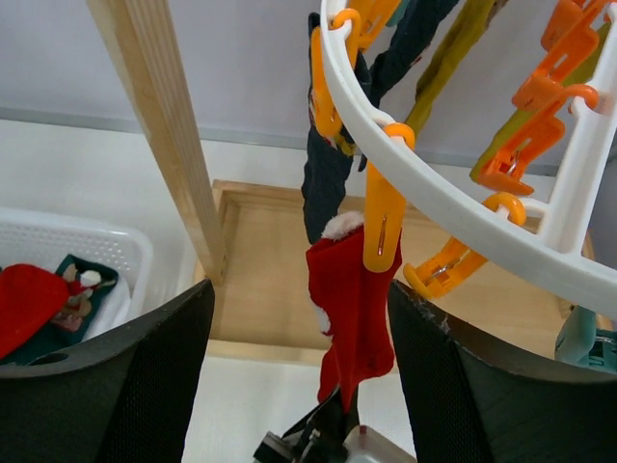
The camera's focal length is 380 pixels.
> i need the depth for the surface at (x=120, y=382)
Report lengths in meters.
0.074
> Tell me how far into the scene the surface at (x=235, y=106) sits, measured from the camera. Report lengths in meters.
0.592
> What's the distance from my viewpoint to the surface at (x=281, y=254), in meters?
0.555
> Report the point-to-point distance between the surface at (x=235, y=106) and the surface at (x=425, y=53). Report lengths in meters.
0.289
